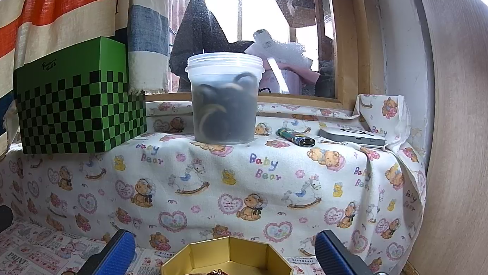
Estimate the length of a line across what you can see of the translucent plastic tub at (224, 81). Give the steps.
Actual size ≈ 7.6 cm
Edges: (192, 98), (256, 98)
Apparent size = 256 − 192 = 64 px
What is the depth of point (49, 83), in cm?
18.6
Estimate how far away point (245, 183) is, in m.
0.237
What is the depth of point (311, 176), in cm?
22.7
